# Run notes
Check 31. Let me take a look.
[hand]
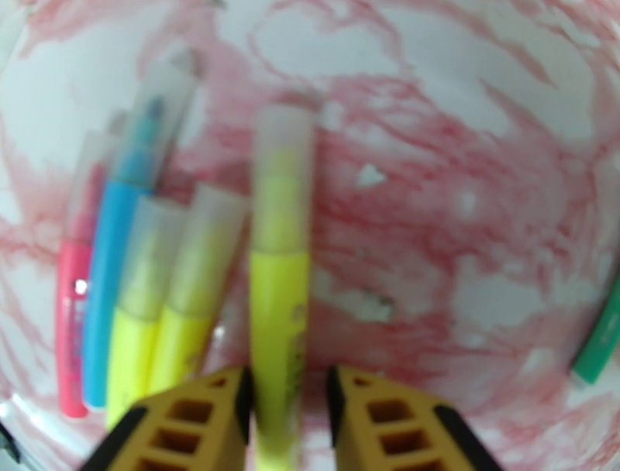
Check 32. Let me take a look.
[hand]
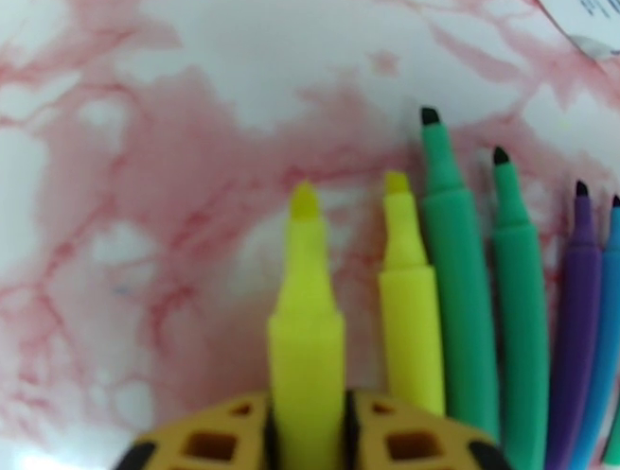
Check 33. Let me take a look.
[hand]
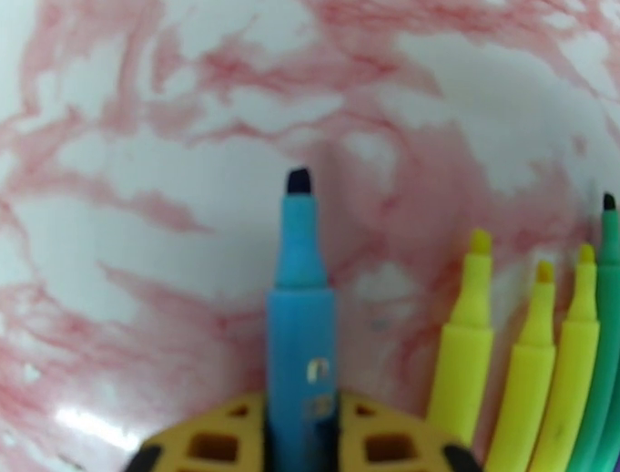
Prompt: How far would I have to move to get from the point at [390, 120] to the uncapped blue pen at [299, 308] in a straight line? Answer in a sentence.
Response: Measured in 3D, the distance from the point at [390, 120] to the uncapped blue pen at [299, 308] is 60 mm.

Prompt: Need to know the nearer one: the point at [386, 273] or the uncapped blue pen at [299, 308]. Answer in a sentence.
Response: Comparing how far the point at [386, 273] and the uncapped blue pen at [299, 308] are from the camera, the nearer is the uncapped blue pen at [299, 308].

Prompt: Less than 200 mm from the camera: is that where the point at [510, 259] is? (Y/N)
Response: Y

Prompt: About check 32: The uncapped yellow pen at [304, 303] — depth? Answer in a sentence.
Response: The distance between the camera and the uncapped yellow pen at [304, 303] comes out to 76 mm.

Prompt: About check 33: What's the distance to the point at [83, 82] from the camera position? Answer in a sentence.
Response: The distance between the lens and the point at [83, 82] is 93 mm.

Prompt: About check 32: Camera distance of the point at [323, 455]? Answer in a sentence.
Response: The camera is separated from the point at [323, 455] by 76 mm.

